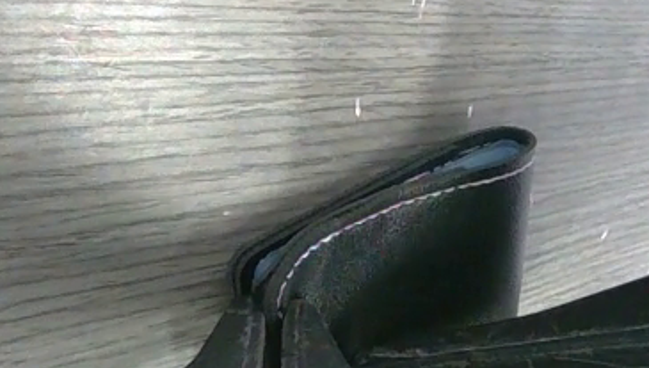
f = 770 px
Input: Compared with the point at 614,237, is the point at 169,100 farther from the camera?
Output: No
Input: What is the range offset of the point at 376,354 behind the point at 54,132, in centimetres? Tell me briefly.
Output: Roughly 4.6 cm farther from the camera.
Input: Which of the point at 155,169 and the point at 429,52 is at the greater distance from the camera? Tell me briefly.
Output: the point at 429,52
Input: Find the distance between the point at 443,96 and the camera. (in centimetres) Tell me briefly.
Output: Its depth is about 16.6 cm.
Input: how far is it the point at 614,237 to the point at 54,132
(in centimetres) Tell me briefly.
Output: Somewhere around 19.3 cm.
Input: Determine the distance from the point at 376,354 to the point at 169,100. (in centimetres) Tell me briefly.
Output: Straight line: 7.0 cm.
